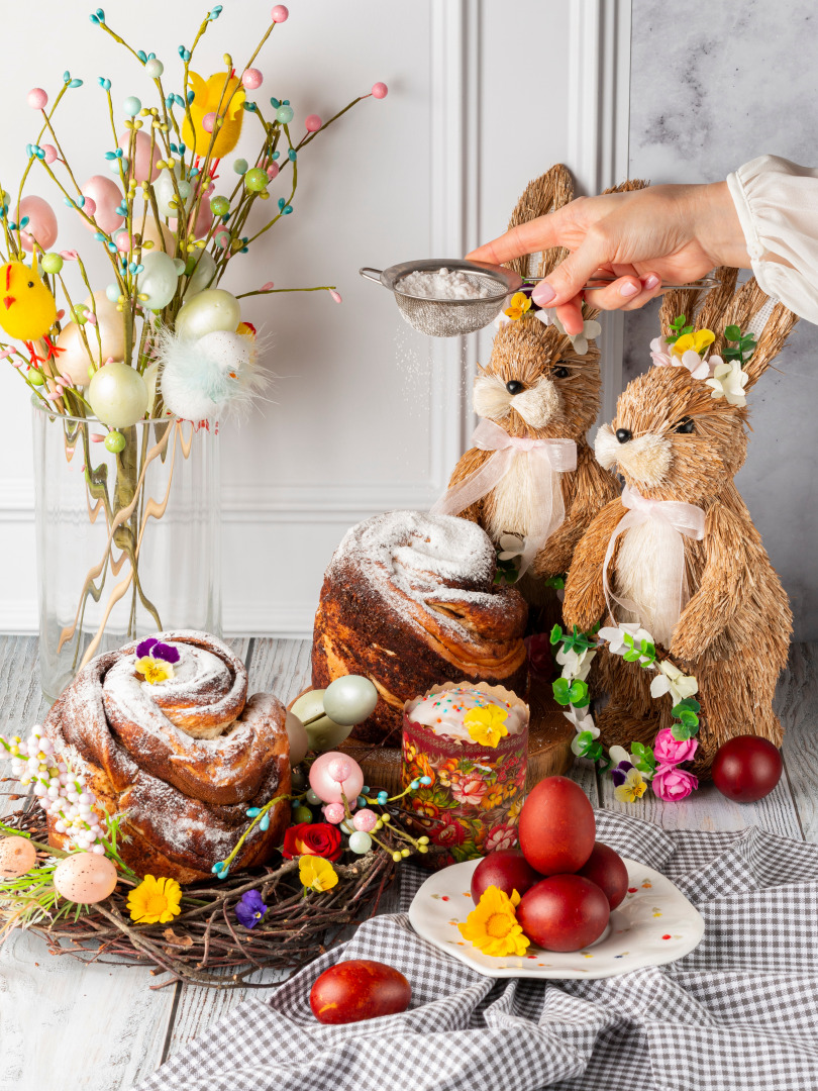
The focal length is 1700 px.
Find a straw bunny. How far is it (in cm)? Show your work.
Position in the image: (690, 534)
Edge pixels: (698, 771), (724, 269)
Size in pixels = √((724 - 698)² + (771 - 269)²) = 503 px
Physical size ≈ 34.8 cm
Distance = focal length × physical size / size in pixels = 1700 × 34.8 / 503 = 117.6 cm
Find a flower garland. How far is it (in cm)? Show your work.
Position in the image: (662, 683)
Edge pixels: (575, 626), (680, 799)
Size in pixels = √((680 - 575)² + (799 - 626)²) = 202 px
Physical size ≈ 14.2 cm
Distance = focal length × physical size / size in pixels = 1700 × 14.2 / 202 = 119.5 cm
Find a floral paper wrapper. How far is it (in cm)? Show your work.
Position in the image: (465, 788)
Edge pixels: (443, 687), (478, 856)
Size in pixels = √((478 - 443)² + (856 - 687)²) = 173 px
Physical size ≈ 10.8 cm
Distance = focal length × physical size / size in pixels = 1700 × 10.8 / 173 = 106.1 cm
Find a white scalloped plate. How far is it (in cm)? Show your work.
Position in the image: (610, 956)
Edge pixels: (411, 923), (704, 931)
Size in pixels = √((704 - 411)² + (931 - 923)²) = 293 px
Physical size ≈ 17.2 cm
Distance = focal length × physical size / size in pixels = 1700 × 17.2 / 293 = 99.8 cm
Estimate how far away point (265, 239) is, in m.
1.351
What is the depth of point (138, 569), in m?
1.271
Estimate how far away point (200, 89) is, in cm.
123.3
